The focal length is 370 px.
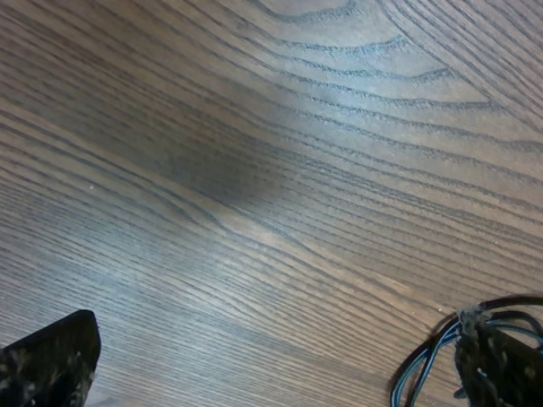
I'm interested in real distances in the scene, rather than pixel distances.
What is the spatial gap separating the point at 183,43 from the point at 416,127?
0.419 ft

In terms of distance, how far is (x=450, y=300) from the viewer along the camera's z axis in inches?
9.67

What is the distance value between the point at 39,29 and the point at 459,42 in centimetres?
20.1

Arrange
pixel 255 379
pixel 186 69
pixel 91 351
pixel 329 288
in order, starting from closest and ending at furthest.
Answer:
pixel 91 351 → pixel 186 69 → pixel 329 288 → pixel 255 379

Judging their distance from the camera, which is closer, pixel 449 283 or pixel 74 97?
pixel 74 97

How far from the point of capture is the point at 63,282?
0.215 m

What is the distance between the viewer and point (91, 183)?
0.195 metres

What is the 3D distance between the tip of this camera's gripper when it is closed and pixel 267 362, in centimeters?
17.4

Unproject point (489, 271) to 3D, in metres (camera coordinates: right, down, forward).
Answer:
(0.146, 0.046, 0.240)

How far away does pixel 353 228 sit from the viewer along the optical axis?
8.58 inches

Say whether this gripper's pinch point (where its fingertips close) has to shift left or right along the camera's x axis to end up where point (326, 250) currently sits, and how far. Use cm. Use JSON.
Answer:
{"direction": "right", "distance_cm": 3.1}

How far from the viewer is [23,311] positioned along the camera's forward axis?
219 millimetres

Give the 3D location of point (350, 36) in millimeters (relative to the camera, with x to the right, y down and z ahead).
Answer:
(39, -82, 178)

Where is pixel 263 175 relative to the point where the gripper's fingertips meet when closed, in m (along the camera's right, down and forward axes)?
(-0.007, -0.049, 0.106)

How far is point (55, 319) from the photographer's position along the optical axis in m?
0.223

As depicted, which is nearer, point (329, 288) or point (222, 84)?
point (222, 84)

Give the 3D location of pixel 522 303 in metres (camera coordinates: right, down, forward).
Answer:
(0.178, 0.071, 0.253)

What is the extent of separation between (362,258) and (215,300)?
9.5cm

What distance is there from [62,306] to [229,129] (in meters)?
0.146

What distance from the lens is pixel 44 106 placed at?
0.179 meters

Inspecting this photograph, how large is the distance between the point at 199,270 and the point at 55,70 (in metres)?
0.126

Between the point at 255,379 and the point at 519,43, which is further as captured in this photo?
the point at 255,379

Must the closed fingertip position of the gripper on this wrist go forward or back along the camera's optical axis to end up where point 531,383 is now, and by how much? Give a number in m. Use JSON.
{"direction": "back", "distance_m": 0.028}

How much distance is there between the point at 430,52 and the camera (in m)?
0.184

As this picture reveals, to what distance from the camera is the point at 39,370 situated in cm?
7.4

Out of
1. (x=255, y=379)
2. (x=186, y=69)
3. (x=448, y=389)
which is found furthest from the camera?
(x=448, y=389)

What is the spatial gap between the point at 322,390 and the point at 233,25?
0.246 meters
